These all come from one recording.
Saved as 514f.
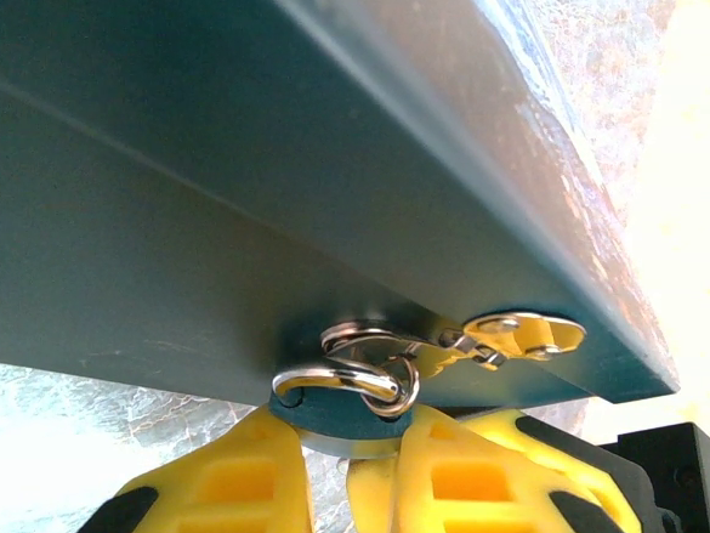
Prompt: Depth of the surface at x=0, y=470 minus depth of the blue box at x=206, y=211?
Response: Approx. 7.9 cm

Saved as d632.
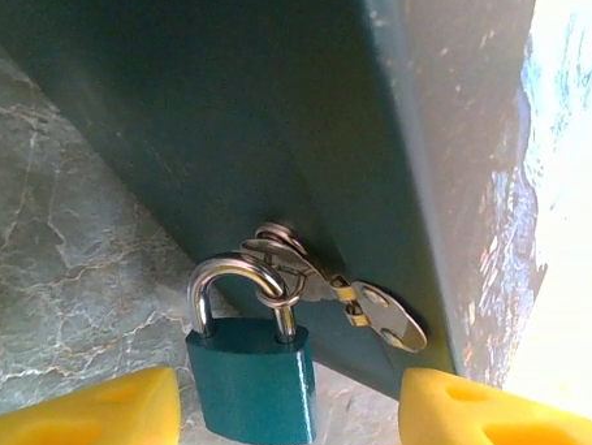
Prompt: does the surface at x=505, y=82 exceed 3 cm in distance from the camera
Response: Yes

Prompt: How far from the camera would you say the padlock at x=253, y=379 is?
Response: Approx. 10.1 cm

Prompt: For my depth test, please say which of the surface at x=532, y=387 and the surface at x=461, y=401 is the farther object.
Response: The surface at x=532, y=387

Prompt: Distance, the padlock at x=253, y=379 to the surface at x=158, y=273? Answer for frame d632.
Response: Approx. 4.3 cm

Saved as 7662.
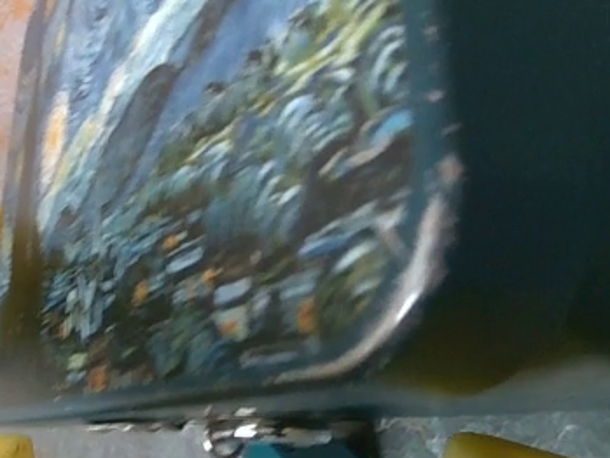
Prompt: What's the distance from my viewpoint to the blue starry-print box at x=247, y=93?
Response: Approx. 7.1 cm

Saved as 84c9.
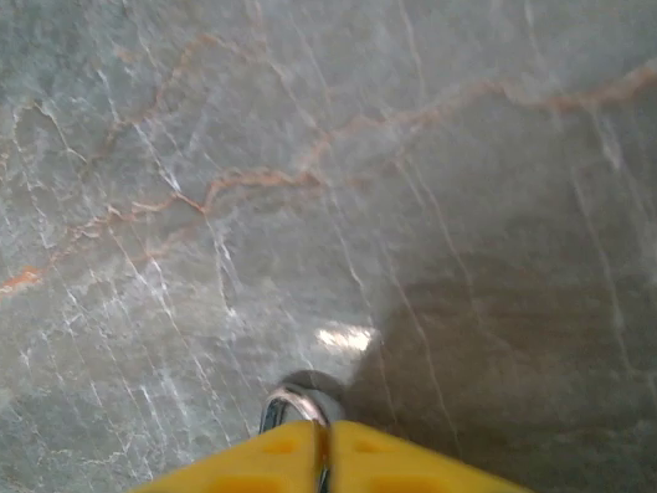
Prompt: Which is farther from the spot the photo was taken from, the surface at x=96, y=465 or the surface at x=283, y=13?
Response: The surface at x=96, y=465

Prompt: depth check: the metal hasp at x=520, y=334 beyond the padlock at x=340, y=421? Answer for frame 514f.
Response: No

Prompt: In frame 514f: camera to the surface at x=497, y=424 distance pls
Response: Approx. 12.1 cm

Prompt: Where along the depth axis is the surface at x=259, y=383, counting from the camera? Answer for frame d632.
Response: Approx. 10.1 cm

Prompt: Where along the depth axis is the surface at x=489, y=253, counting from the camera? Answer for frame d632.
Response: Approx. 9.0 cm

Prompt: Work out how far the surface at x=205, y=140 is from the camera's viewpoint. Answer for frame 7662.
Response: Approx. 7.8 cm

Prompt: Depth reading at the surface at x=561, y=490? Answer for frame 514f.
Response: Approx. 6.4 cm

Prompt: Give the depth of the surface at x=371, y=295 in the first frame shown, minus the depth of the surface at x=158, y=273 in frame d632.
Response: -6.5 cm

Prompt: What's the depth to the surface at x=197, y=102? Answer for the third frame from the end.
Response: Approx. 6.6 cm

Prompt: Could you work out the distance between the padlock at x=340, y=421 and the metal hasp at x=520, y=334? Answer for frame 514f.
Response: Approx. 3.7 cm

